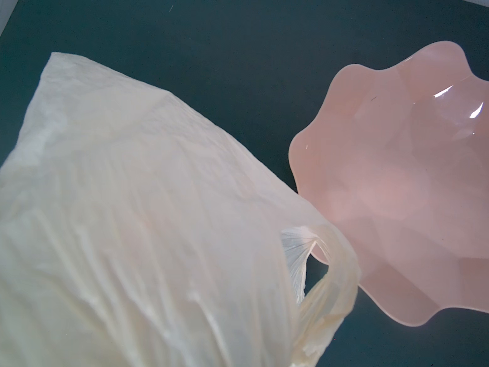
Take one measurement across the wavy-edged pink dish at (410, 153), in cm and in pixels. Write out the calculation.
Real size ≈ 24.5 cm
Opposite edges: (409, 57), (409, 325)
Size in pixels = 325 - 57 = 268 px
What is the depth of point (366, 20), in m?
0.294
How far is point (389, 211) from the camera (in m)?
0.253
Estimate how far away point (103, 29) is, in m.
0.388
